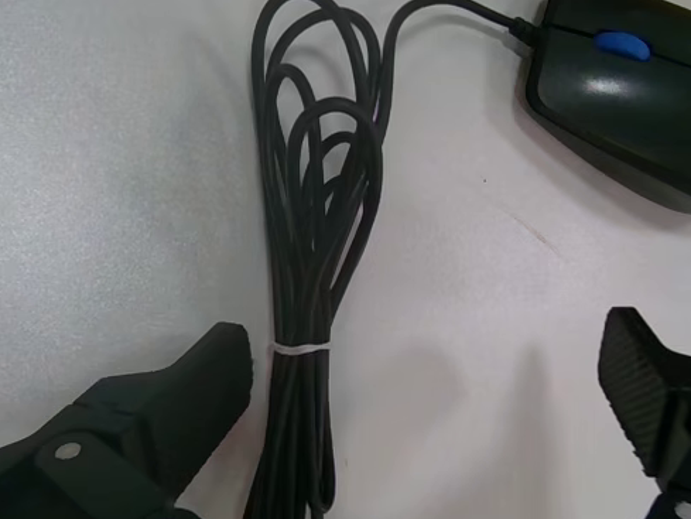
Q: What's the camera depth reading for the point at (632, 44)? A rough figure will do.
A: It's roughly 8 in from the lens.
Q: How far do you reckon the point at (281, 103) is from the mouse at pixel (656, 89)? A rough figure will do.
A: Best guess: 5 in.
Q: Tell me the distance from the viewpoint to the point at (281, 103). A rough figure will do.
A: It's roughly 8 in from the lens.
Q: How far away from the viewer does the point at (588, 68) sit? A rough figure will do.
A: Close to 8 in.
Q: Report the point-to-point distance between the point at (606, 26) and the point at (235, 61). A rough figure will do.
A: About 5 in.
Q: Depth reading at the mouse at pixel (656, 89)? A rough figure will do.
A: Maybe 8 in.
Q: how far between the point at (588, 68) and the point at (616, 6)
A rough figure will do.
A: About 1 in apart.
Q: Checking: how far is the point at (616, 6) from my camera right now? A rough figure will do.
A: Looks like 8 in.
